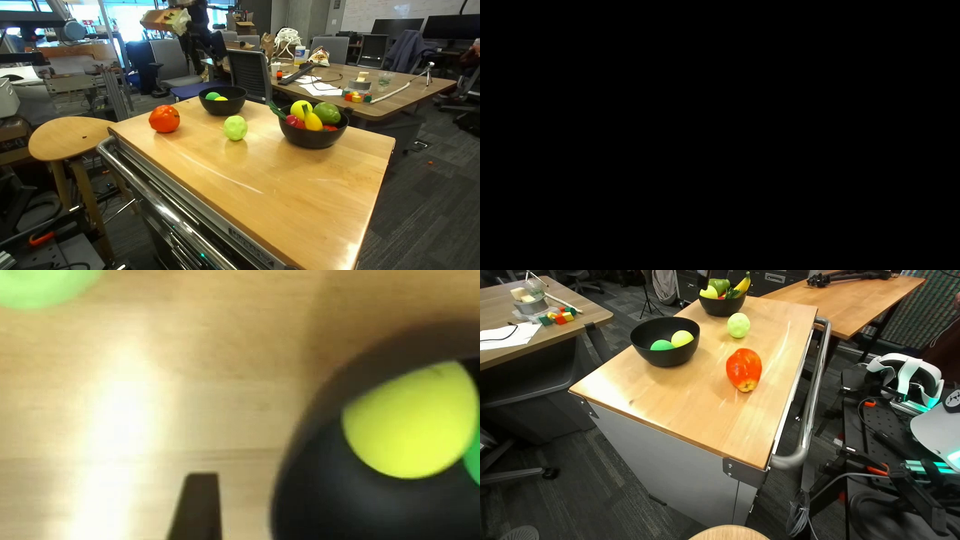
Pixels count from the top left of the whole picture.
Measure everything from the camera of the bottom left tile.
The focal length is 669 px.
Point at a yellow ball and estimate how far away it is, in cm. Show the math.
Location: (411, 422)
Opposite edges: (356, 455), (477, 395)
Size in the image = sqrt((477 - 356)^2 + (455 - 395)^2) = 135 px
Physical size: about 6.0 cm
Distance from the camera = focal length * physical size / size in the image = 669 * 6.0 / 135 = 29.7 cm
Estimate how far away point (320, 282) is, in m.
0.293
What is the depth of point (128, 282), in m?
0.287
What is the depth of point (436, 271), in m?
0.294
